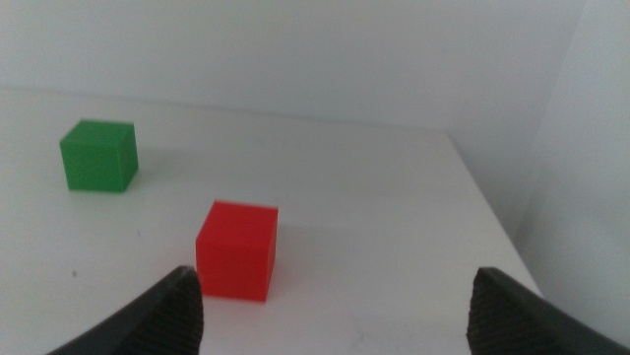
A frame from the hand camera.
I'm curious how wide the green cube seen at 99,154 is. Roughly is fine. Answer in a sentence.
I'd say 0.07 m.
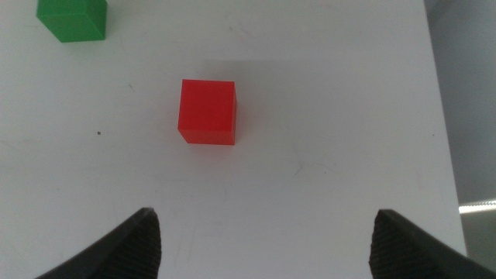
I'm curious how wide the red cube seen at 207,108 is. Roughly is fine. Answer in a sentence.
I'd say 0.05 m.
